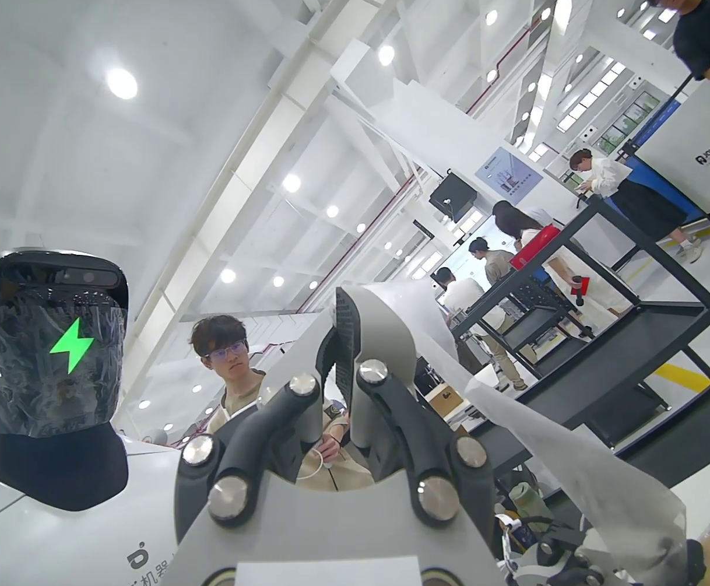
In camera coordinates, the point at column 387, row 424 has a depth of 7.5 centimetres.
Measured from the camera, the point at column 400, row 473 is 6.3 centimetres away.
The 3D distance between the point at column 208, row 460 and the point at column 411, row 352 comes to 6.6 centimetres.
The point at column 411, row 422 appears at a camera distance of 7.2 centimetres.
The point at column 84, row 481 appears at a camera distance of 28.3 centimetres.
Seen from the camera, the point at column 411, row 352 lies at a depth of 9.9 centimetres.
